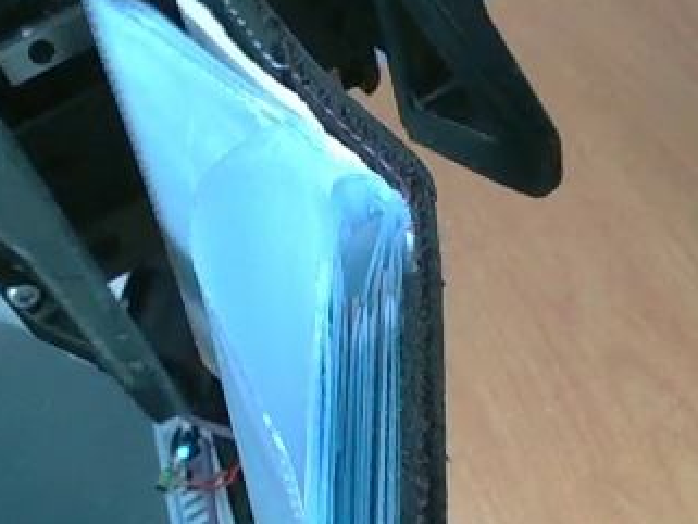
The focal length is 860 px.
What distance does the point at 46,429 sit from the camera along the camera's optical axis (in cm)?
71.0

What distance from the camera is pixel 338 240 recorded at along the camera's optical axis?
9.3cm

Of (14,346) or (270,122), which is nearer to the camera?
(270,122)

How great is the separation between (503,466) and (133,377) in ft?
1.254

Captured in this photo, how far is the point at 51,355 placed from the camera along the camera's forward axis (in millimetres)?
759

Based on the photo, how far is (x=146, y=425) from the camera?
65.4 centimetres

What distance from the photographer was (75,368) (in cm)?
73.4

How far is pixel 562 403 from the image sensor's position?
49.8cm

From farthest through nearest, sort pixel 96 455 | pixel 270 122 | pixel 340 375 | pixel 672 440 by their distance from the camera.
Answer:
pixel 96 455 > pixel 672 440 > pixel 270 122 > pixel 340 375

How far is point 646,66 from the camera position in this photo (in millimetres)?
605

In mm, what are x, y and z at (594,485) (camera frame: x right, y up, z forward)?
(136, -124, 461)

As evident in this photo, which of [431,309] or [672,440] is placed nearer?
[431,309]

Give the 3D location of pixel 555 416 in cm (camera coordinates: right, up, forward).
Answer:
(12.1, -9.1, 49.5)

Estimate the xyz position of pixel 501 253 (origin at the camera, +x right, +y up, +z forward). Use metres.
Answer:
(0.103, 0.005, 0.580)

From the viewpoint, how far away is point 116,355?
149 millimetres

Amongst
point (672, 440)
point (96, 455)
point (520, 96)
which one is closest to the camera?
point (520, 96)

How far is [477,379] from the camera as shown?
0.536 metres

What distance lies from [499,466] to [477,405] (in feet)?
0.145

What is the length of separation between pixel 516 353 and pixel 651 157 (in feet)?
0.521

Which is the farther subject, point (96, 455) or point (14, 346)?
point (14, 346)

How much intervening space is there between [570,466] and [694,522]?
7.4cm
